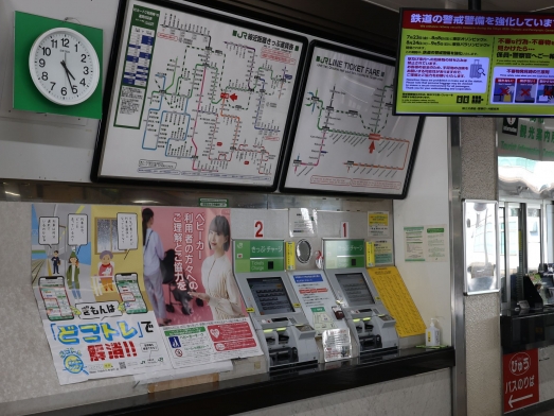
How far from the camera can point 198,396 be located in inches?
146

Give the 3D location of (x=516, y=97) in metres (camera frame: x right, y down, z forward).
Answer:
(1.58, -0.73, 4.55)

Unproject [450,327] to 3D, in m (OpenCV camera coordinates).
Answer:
(1.36, 0.93, 5.40)

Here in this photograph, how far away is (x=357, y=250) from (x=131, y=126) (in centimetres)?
224

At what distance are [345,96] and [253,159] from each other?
36.9 inches

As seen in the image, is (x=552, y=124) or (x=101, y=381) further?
(x=552, y=124)

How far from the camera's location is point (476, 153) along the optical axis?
563 centimetres

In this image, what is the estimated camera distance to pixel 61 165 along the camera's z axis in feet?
12.3

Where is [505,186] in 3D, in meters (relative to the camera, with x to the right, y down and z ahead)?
(2.22, -0.21, 6.66)

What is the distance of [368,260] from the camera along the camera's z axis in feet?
18.1

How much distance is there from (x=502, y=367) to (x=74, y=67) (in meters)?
4.26

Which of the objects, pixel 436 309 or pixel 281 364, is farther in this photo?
pixel 436 309

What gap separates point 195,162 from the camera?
429cm

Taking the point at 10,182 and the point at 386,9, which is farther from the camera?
the point at 386,9

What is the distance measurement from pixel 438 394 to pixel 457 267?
38.4 inches

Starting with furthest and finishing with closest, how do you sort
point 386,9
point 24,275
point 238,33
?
point 386,9 > point 238,33 > point 24,275

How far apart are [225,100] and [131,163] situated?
740 mm

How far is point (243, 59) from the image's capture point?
432 cm

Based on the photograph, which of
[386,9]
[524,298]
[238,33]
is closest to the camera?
[238,33]

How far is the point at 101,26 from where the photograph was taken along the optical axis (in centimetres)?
373

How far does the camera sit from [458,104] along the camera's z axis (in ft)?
14.7

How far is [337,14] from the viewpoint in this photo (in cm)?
479

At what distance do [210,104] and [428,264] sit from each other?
7.66ft
